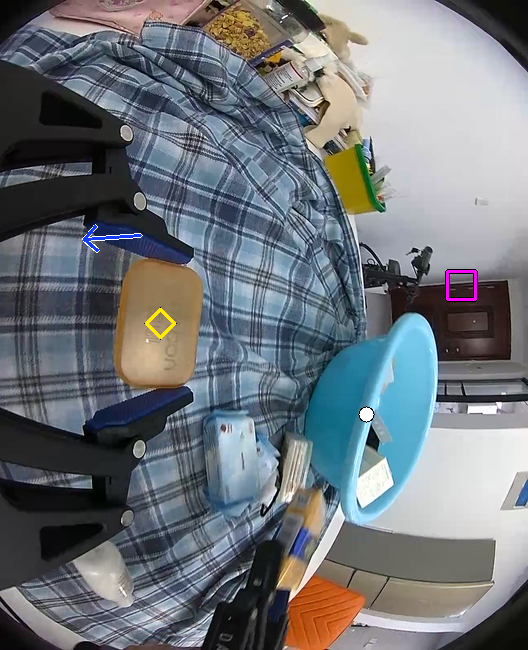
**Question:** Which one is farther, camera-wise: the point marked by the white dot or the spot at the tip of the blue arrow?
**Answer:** The point marked by the white dot

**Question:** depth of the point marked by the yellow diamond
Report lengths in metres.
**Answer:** Around 0.109 m

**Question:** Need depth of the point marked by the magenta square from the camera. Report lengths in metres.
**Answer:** Around 2.854 m

